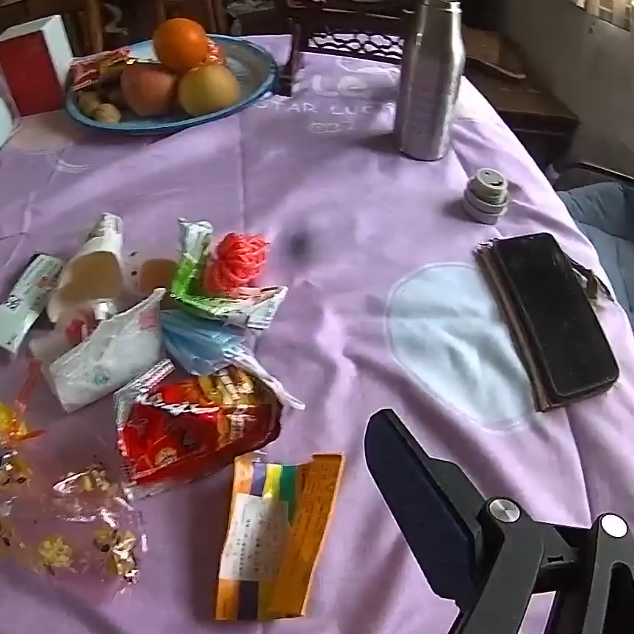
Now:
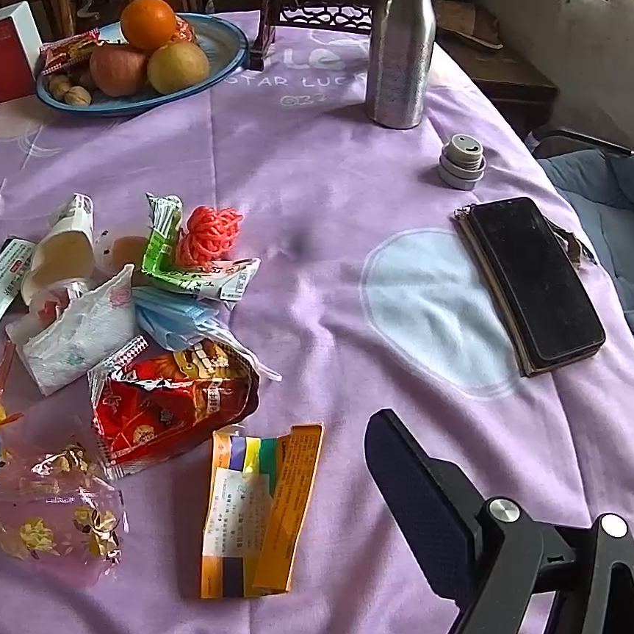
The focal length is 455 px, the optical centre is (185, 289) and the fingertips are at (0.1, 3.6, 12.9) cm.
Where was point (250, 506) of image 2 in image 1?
[268, 532]
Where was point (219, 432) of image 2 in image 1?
[241, 458]
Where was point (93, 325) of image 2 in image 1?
[121, 347]
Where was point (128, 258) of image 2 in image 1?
[158, 281]
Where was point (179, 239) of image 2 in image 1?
[208, 264]
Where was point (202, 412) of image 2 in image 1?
[225, 438]
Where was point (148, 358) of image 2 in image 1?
[173, 381]
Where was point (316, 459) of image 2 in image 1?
[335, 488]
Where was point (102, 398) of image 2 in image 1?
[128, 420]
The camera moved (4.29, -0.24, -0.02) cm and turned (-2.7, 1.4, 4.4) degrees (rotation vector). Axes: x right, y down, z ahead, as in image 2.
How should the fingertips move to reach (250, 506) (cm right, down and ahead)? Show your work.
Same point in image 1: (268, 532)
Lens distortion: too large to triangulate
Depth: about 24.8 cm
Right of the camera: about 3.9 cm
Down from the camera: about 13.0 cm
Offset = (right, down, depth) - fingertips = (3.9, 13.0, 24.8) - (0.1, 3.6, 12.9) = (3.8, 9.4, 11.9) cm
Between the fingers? no
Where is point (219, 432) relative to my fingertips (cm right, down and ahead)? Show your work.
Same point in image 1: (241, 458)
Lens distortion: too large to triangulate
Depth: about 26.4 cm
Right of the camera: about 2.0 cm
Down from the camera: about 8.6 cm
Offset = (right, down, depth) - fingertips = (2.0, 8.6, 26.4) - (0.1, 3.6, 12.9) = (1.9, 5.0, 13.5) cm
Between the fingers? no
